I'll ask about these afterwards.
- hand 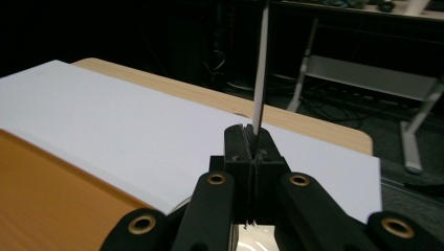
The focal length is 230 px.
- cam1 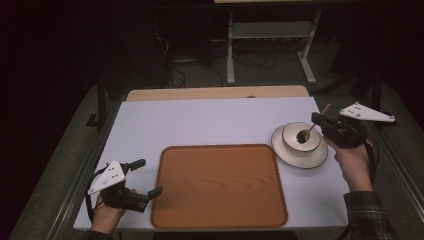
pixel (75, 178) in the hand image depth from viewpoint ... 31 centimeters
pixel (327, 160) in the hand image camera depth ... 35 centimeters
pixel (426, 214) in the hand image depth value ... 104 centimeters
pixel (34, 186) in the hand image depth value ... 30 centimeters
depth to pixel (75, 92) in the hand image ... 50 centimeters
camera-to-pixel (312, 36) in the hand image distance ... 144 centimeters
